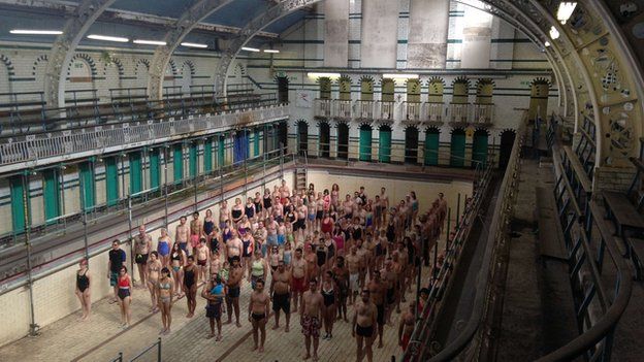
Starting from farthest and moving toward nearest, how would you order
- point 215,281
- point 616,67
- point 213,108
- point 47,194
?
point 213,108 → point 47,194 → point 215,281 → point 616,67

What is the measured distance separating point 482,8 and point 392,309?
1734cm

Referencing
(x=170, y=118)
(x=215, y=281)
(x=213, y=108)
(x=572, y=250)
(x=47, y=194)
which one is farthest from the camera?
(x=213, y=108)

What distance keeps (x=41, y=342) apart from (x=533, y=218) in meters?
11.0

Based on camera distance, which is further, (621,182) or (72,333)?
(72,333)

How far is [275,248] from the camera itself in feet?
51.5

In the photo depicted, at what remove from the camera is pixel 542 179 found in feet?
44.0

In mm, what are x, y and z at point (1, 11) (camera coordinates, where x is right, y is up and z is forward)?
(-9880, 5219, 17156)

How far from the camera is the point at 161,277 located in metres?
12.7

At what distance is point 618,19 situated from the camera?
235 inches

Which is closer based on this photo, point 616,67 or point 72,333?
point 616,67

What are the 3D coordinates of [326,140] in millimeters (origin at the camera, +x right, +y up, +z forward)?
(278, 2407, 33281)

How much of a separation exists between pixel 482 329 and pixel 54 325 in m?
13.0

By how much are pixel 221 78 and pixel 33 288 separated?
60.3 ft

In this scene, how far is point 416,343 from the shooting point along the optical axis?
5.19m

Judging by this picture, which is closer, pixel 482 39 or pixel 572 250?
pixel 572 250

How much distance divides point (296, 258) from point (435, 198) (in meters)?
14.7

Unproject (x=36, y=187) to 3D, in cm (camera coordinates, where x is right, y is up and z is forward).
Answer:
(-886, -19, 1728)

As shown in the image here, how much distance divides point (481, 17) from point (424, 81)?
173 inches

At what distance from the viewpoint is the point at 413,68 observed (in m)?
30.3

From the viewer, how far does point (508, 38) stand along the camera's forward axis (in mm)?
28375

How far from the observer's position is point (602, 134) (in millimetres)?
8180

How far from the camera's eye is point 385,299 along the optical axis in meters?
12.8
